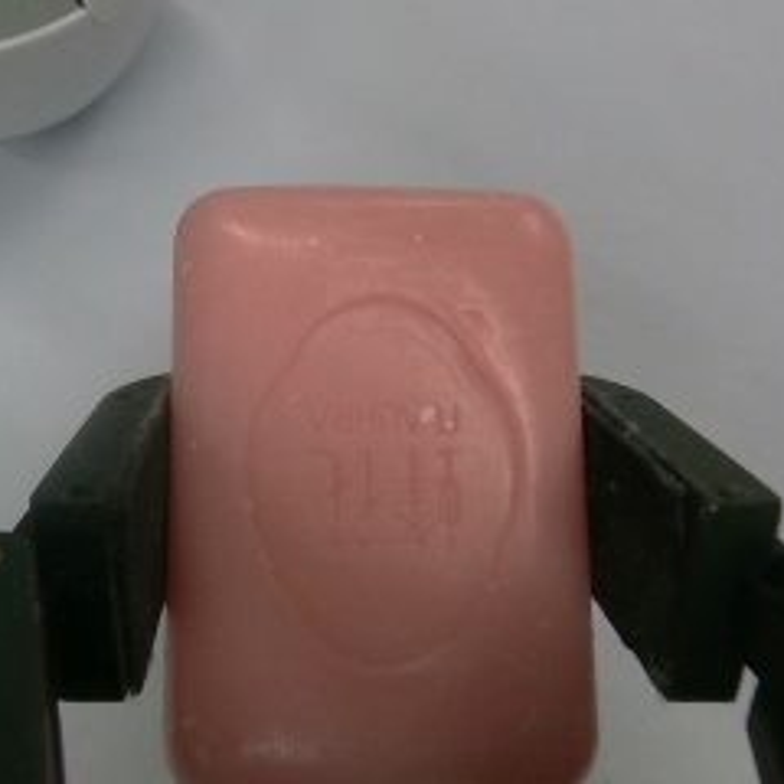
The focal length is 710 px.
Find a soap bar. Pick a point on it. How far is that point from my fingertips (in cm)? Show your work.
Where the fingertips would meet: pixel (368, 432), depth ≈ 11.2 cm
Soap bar: pixel (383, 632), depth ≈ 7.9 cm
Forward = object depth - fingertip depth = 7.9 - 11.2 = -3.3 cm
Right of the fingertips ≈ -0.1 cm
Down from the fingertips ≈ 2.0 cm
Distance = √(forward² + right² + down²) = √((-3.3)² + (-0.1)² + 2.0²) = 3.9 cm
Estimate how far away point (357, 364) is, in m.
0.08
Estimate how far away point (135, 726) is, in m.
0.14
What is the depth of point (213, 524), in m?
0.08
